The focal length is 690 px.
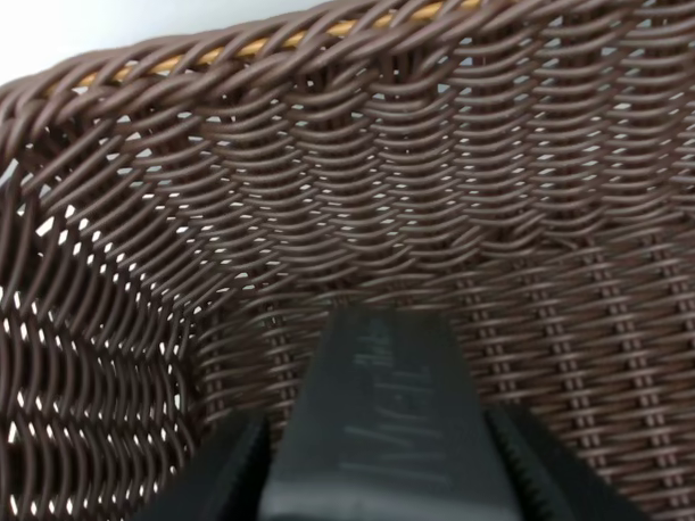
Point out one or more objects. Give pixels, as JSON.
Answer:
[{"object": "dark green pump bottle", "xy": [380, 439]}]

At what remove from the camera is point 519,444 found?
106 mm

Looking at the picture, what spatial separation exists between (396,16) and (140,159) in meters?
0.074

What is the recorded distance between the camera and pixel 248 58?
164mm

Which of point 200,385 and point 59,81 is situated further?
point 200,385

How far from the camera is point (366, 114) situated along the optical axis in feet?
0.584

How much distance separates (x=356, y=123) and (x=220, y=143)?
3.6 centimetres

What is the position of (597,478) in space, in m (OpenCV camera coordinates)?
(0.033, 0.029, 0.093)

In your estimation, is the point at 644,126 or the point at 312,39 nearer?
the point at 312,39

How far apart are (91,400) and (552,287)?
144 millimetres

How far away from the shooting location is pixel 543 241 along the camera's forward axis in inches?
8.98

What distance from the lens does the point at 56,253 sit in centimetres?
18.1

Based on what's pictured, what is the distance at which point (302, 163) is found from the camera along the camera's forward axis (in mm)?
190

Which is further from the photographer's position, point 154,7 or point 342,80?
point 154,7

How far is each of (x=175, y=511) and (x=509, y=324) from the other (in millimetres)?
155

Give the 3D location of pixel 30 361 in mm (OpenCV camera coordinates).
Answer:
(-77, 24, 170)

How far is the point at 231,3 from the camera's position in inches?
11.04

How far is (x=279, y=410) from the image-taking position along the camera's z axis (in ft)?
0.744
